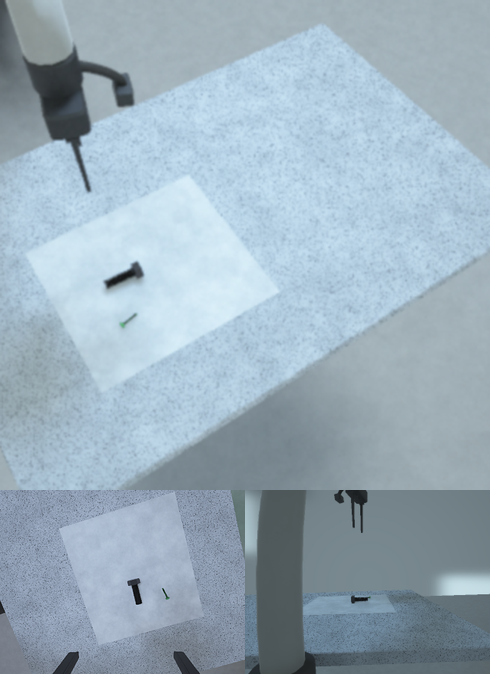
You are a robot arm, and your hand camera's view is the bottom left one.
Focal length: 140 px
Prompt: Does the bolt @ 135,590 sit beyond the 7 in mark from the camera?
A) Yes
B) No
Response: A

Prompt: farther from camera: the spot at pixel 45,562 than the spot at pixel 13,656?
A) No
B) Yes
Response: A

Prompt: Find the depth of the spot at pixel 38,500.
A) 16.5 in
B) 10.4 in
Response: A

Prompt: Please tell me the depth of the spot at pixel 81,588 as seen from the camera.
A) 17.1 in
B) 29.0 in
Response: A

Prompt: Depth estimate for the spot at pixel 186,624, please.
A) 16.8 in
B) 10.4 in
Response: A

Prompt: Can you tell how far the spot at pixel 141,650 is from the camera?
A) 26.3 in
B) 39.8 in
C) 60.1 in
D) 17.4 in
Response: D

